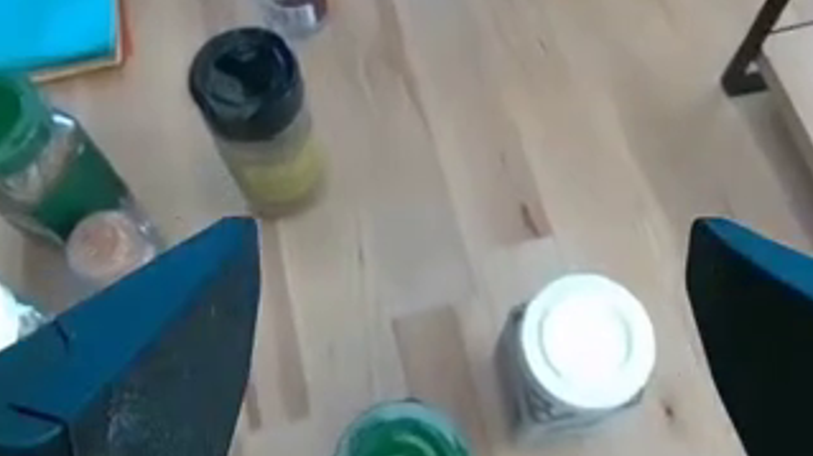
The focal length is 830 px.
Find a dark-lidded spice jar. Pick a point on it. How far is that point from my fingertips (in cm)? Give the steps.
Where the fingertips would meet: at (481, 250), depth ≈ 10.9 cm
Dark-lidded spice jar: at (245, 82), depth ≈ 32.5 cm
Forward = object depth - fingertip depth = 32.5 - 10.9 = 21.6 cm
Right of the fingertips ≈ -7.2 cm
Down from the fingertips ≈ -2.9 cm
Distance = √(forward² + right² + down²) = √(21.6² + (-7.2)² + (-2.9)²) = 23.0 cm
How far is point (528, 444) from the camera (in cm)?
35.9
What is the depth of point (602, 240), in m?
0.40
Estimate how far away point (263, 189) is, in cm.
37.9
